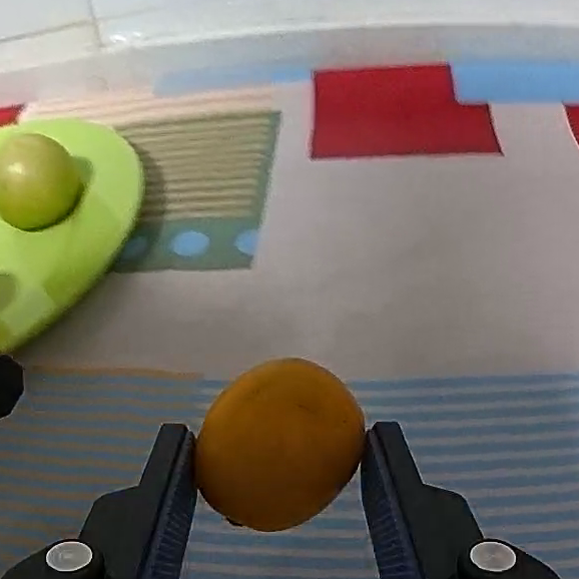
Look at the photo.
Prompt: narrower than 0.01 m, the orange at (282, 436)? True or false?
Response: false

Prompt: So how far is the orange at (282, 436) from the lime-green plate at (32, 273), in metres? Digits only.
Response: 0.213

Prompt: What distance is the lime-green plate from the camera at, in metres? Digits only.
Response: 0.283

